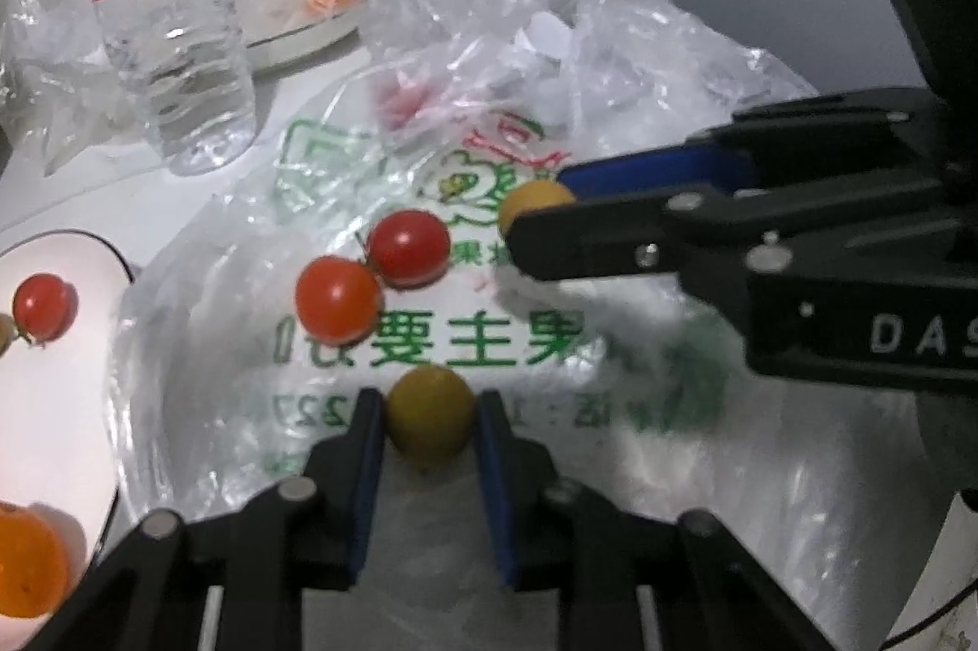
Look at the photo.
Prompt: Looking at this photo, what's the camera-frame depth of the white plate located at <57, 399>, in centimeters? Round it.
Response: 13 cm

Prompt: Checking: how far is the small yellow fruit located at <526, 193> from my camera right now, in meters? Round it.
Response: 0.12 m

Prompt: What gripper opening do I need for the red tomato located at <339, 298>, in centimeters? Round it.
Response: 3 cm

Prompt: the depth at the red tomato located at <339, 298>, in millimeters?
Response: 135 mm

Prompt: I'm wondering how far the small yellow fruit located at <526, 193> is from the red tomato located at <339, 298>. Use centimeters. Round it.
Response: 6 cm

